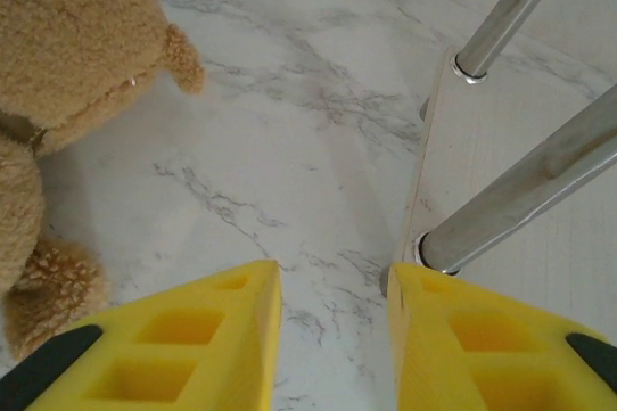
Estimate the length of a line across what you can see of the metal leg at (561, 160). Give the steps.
Real size: about 2.0 cm
Edges: (546, 140), (580, 186)
Size in the image = sqrt((580 - 546)^2 + (186 - 140)^2) = 57 px
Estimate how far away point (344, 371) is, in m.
0.268
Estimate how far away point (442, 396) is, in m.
0.056
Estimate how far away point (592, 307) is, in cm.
26.3
